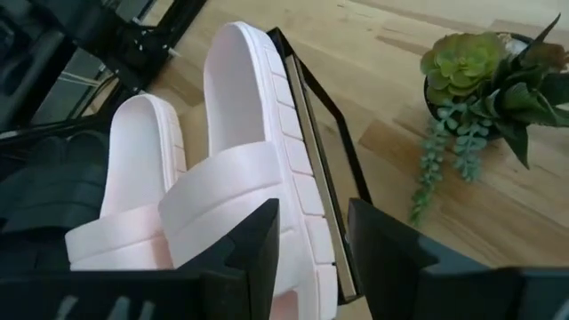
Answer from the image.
Operator: Which direction and how far sideways to align the fingertips with the strap-up pink slide @ (x=255, y=169), in millimetres? Positive means right.
Robot: -29
Operator: Distance the end effector must still advance to draw level with the strap-up pink slide @ (x=255, y=169), in millimetres?
Robot: 48
